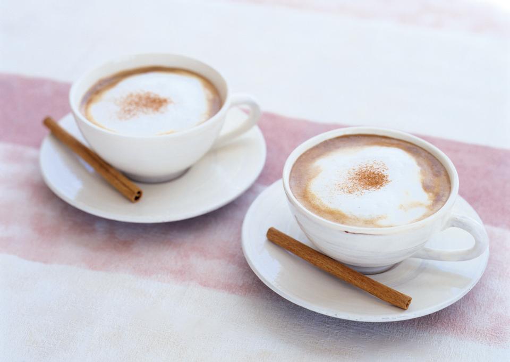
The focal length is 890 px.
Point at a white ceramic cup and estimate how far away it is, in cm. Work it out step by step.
Location: (384, 238)
Opposite edges: (287, 199), (486, 240)
Apparent span = sqrt((486 - 287)^2 + (240 - 199)^2) = 203 px
Real span ≈ 11.7 cm
Distance from the camera = focal length * real span / apparent span = 890 * 11.7 / 203 = 51.3 cm
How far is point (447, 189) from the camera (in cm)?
53.1
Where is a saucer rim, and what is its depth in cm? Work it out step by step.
Location: (339, 312)
Opposite edges: (243, 253), (451, 304)
Apparent span = sqrt((451 - 243)^2 + (304 - 253)^2) = 214 px
Real span ≈ 12.3 cm
Distance from the camera = focal length * real span / apparent span = 890 * 12.3 / 214 = 51.2 cm
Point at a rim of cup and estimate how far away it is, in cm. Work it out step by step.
Location: (376, 133)
Opposite edges: (283, 173), (457, 182)
Apparent span = sqrt((457 - 283)^2 + (182 - 173)^2) = 174 px
Real span ≈ 10.7 cm
Distance from the camera = focal length * real span / apparent span = 890 * 10.7 / 174 = 54.7 cm
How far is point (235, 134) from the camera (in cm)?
66.3
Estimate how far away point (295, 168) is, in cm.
55.9
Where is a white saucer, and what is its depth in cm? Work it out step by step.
Location: (348, 297)
Opposite edges: (244, 250), (472, 286)
Apparent span = sqrt((472 - 244)^2 + (286 - 250)^2) = 231 px
Real span ≈ 13.8 cm
Distance from the camera = focal length * real span / apparent span = 890 * 13.8 / 231 = 53.2 cm
